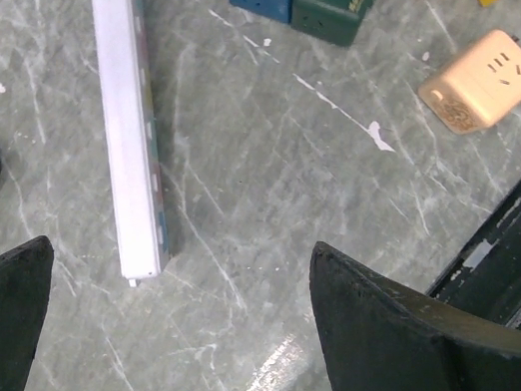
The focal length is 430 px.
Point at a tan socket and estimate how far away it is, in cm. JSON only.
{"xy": [489, 79], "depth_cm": 32.7}
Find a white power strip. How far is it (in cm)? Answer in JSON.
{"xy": [121, 119], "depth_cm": 32.8}
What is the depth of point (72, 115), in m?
0.411
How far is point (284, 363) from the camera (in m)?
0.400
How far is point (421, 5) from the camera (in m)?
0.385
